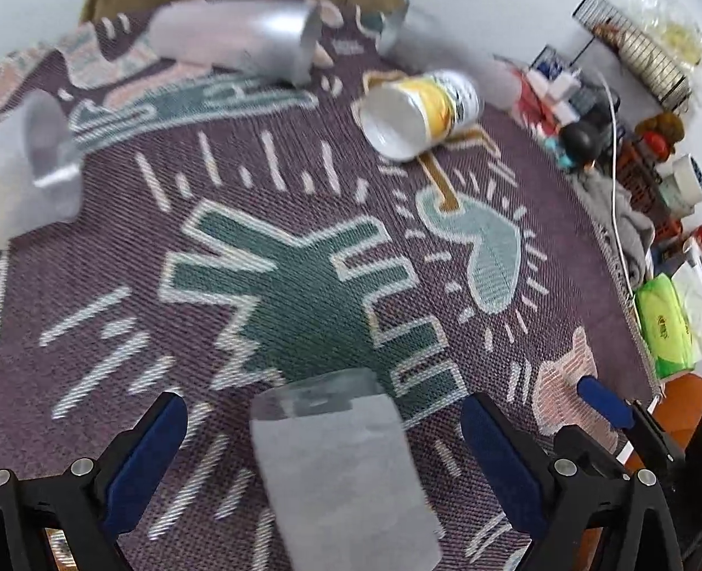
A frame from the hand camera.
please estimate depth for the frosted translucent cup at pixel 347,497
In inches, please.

~4.1 in

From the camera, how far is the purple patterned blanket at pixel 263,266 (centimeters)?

~19.1 cm

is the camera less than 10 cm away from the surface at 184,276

no

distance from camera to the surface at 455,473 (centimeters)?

~18.2 cm

